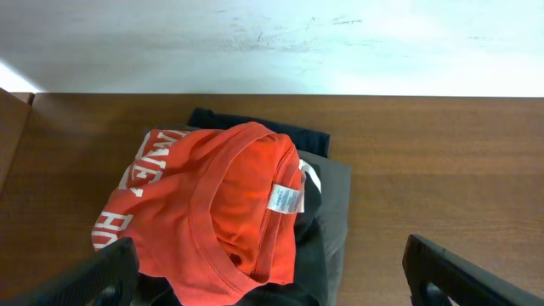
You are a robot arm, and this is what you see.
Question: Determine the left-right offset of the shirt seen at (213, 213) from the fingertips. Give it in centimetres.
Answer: left by 6.0 centimetres

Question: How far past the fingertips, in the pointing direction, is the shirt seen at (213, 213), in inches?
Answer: about 6.1 inches

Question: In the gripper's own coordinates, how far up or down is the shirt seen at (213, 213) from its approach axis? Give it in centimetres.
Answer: down by 10.7 centimetres

